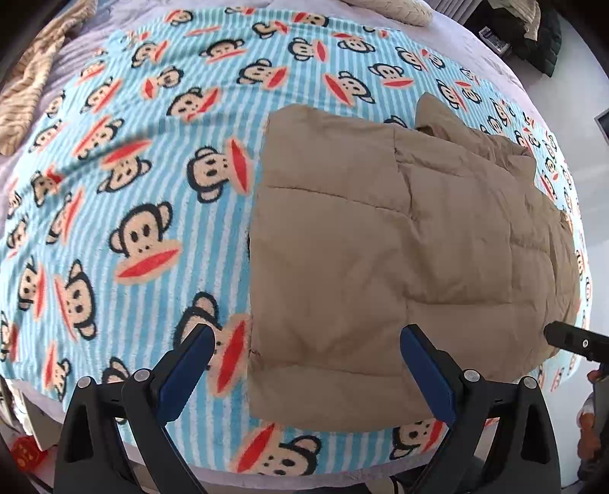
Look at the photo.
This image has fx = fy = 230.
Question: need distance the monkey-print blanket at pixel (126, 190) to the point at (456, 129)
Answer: About 38.4 centimeters apart.

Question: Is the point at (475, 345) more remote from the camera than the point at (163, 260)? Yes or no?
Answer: No.

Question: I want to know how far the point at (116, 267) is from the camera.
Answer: Approximately 17.0 centimeters.

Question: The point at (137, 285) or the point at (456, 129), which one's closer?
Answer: Should be the point at (137, 285).

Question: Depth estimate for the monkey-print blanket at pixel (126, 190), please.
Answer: Maybe 19.0 centimeters.

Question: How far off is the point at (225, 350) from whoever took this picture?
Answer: About 17.5 centimeters from the camera.

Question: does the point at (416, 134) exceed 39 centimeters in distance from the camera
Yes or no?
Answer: No.

